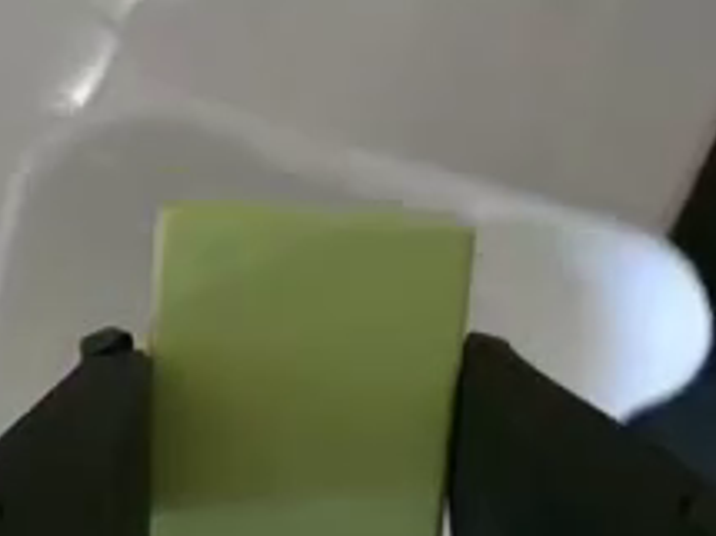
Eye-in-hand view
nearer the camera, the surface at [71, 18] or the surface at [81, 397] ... The surface at [81, 397]
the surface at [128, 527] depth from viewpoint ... 0.08 m
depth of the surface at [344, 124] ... 0.28 m
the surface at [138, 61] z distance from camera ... 0.25 m
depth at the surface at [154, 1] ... 0.25 m
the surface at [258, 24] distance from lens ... 0.26 m
